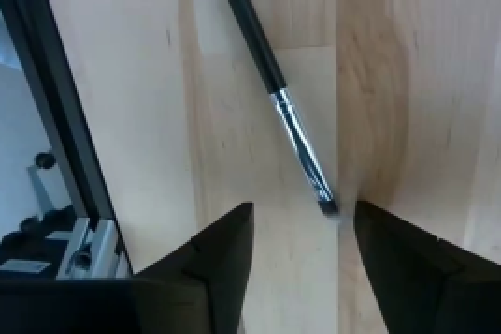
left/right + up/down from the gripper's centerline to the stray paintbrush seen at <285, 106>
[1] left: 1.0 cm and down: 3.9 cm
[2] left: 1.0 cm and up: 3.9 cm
2
